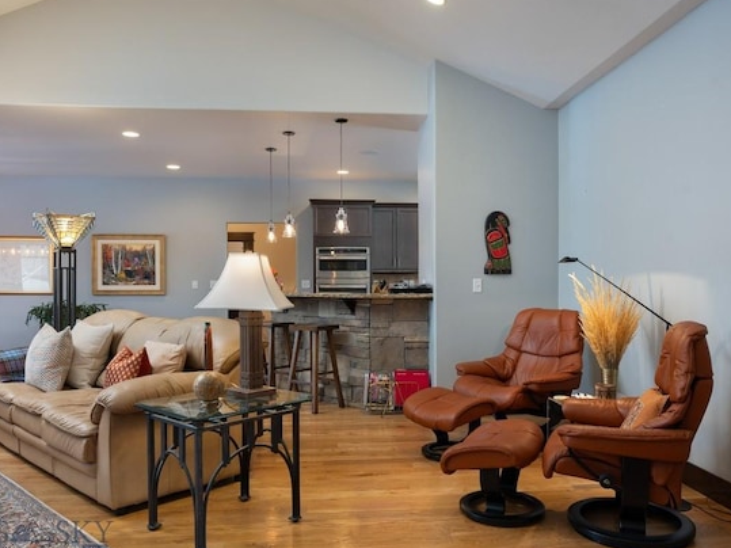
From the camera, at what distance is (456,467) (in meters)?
2.90

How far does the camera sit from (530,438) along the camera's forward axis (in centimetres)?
296

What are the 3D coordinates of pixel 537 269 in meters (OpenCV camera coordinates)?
(1.47, -0.04, 5.13)

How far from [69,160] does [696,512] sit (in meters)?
7.26

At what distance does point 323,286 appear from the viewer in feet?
27.8

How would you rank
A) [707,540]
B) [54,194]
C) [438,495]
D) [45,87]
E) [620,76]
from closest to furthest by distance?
1. [707,540]
2. [438,495]
3. [620,76]
4. [45,87]
5. [54,194]

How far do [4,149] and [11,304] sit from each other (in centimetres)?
251

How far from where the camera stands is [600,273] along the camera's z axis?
441cm

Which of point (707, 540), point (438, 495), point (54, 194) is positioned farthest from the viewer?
point (54, 194)

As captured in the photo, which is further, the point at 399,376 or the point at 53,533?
the point at 399,376

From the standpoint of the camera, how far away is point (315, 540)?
9.05 ft

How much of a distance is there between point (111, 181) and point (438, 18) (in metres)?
5.83

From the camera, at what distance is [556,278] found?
514 centimetres

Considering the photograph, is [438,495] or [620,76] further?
[620,76]

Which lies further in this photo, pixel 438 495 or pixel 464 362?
pixel 464 362

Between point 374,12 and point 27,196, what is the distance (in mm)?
6072

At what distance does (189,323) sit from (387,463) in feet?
5.38

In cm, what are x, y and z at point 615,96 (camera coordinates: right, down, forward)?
(173, -123, 418)

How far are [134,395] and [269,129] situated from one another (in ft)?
11.2

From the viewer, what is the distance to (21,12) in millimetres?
4982

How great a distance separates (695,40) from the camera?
3300mm

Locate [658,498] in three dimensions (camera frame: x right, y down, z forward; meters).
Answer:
(1.29, 0.99, 2.62)

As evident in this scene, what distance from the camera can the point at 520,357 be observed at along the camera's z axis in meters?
4.50
